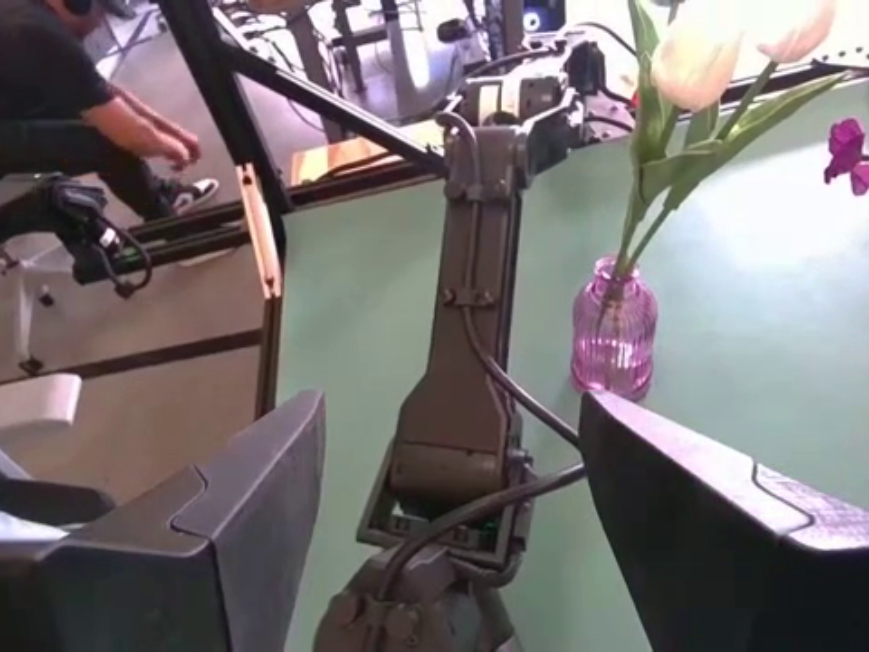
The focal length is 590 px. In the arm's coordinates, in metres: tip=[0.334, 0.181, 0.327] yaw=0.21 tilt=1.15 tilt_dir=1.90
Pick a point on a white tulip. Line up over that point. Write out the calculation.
White tulip: pixel (697, 51)
Where the gripper would land: below the picture
Error right in the picture ≈ 0.103 m
Error up in the picture ≈ 0.188 m
Picture right, in the arm's axes = (cos(yaw), sin(yaw)) = (cos(0.21), sin(0.21)) = (0.978, 0.208)
Picture up, in the arm's axes = (-sin(yaw), cos(yaw)) = (-0.208, 0.978)
Move = error right × picture right + error up × picture up = 0.103 × (0.978, 0.208) + 0.188 × (-0.208, 0.978) = (0.062, 0.205) m
New position = tip + move = (0.334, 0.181) + (0.062, 0.205) = (0.396, 0.386) m
Length of the move = √(0.062² + 0.205²) = 0.214 m
Lined up before the move (within 0.02 m)? 0.214 ≥ 0.02, so no
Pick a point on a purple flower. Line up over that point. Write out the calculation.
Purple flower: pixel (851, 163)
Where the gripper would land: below the picture
Error right in the picture ≈ 0.178 m
Error up in the picture ≈ 0.183 m
Picture right, in the arm's axes = (cos(yaw), sin(yaw)) = (cos(0.21), sin(0.21)) = (0.978, 0.208)
Picture up, in the arm's axes = (-sin(yaw), cos(yaw)) = (-0.208, 0.978)
Move = error right × picture right + error up × picture up = 0.178 × (0.978, 0.208) + 0.183 × (-0.208, 0.978) = (0.136, 0.216) m
New position = tip + move = (0.334, 0.181) + (0.136, 0.216) = (0.470, 0.397) m
Length of the move = √(0.136² + 0.216²) = 0.255 m
Lined up before the move (within 0.02 m)? 0.255 ≥ 0.02, so no
